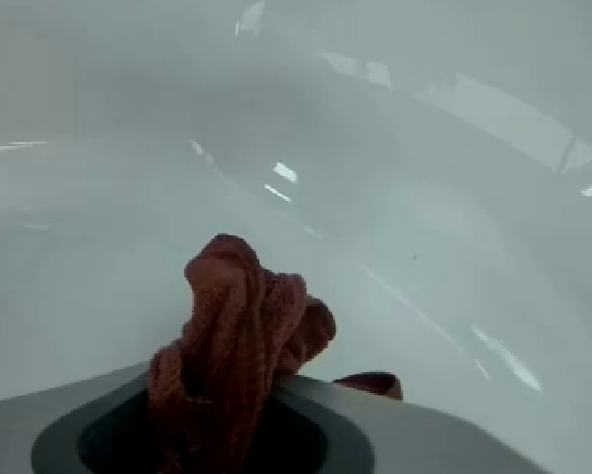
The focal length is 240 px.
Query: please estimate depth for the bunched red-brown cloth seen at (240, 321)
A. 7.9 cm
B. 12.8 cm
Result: A
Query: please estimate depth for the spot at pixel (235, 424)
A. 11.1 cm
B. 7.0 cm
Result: B
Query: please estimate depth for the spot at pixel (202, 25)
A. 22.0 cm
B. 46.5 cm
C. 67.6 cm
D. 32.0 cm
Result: A
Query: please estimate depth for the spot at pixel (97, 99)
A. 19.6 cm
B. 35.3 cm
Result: A
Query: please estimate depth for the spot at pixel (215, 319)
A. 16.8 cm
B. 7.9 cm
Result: B
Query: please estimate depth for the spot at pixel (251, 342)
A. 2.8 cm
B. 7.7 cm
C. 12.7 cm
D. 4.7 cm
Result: B
